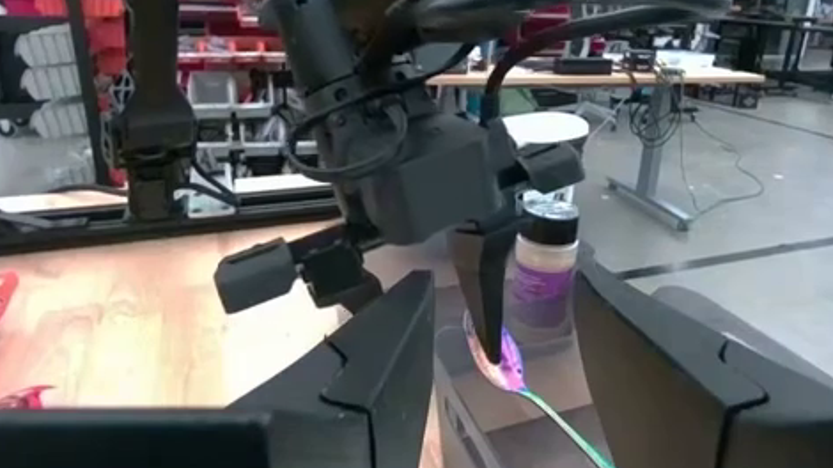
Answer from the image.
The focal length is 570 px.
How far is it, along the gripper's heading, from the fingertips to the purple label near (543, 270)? 11.2 in
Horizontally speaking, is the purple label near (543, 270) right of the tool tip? yep
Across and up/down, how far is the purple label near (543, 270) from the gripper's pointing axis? right by 2.4 in, down by 5.9 in
